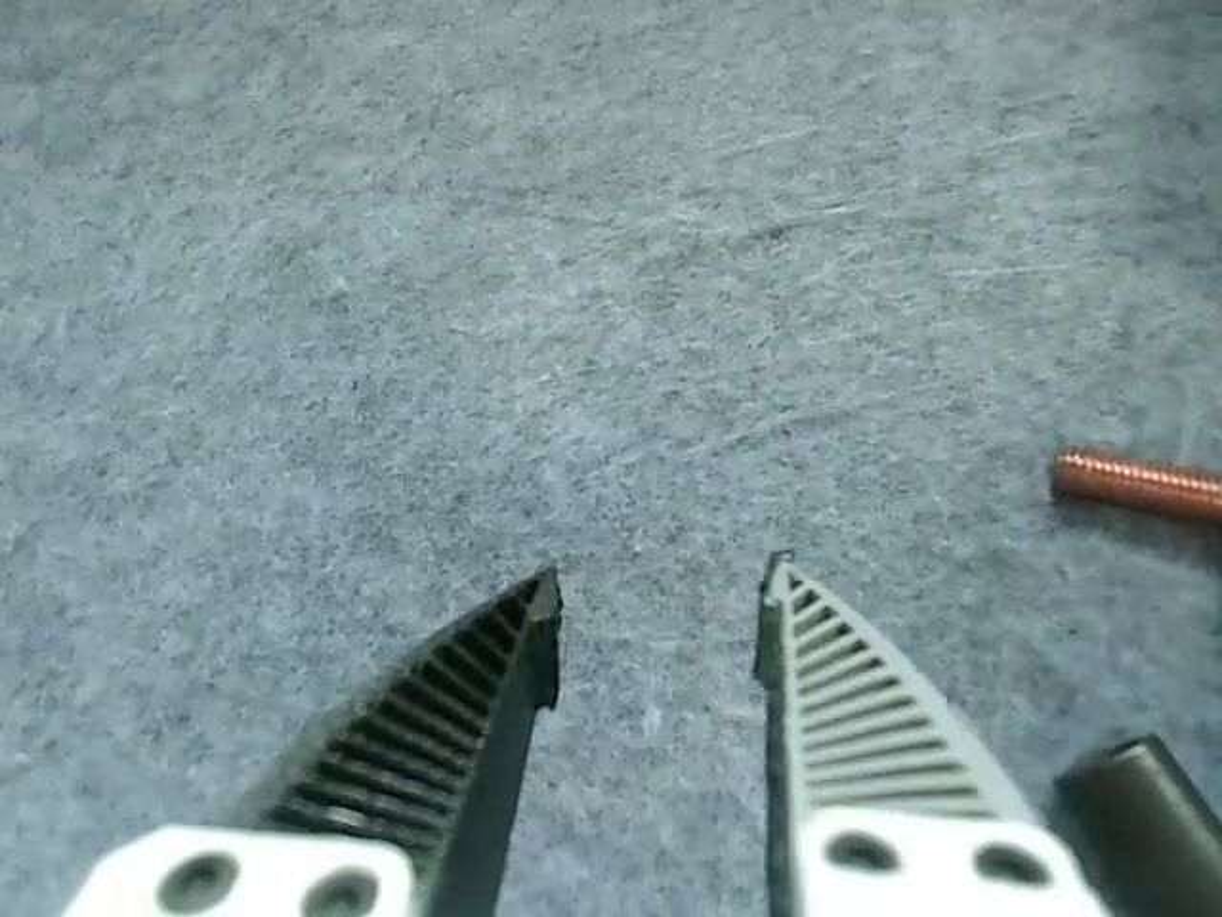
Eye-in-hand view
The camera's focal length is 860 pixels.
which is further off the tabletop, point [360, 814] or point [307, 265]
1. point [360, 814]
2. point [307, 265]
1
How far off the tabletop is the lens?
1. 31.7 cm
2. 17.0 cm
2
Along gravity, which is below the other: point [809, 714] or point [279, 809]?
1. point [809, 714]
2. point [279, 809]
1
